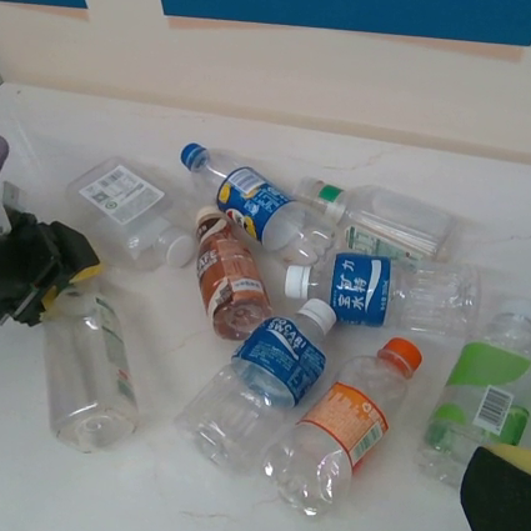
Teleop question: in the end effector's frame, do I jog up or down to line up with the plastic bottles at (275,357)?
Down.

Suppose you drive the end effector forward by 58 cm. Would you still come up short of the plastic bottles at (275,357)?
No.

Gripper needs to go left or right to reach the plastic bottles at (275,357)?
Right.

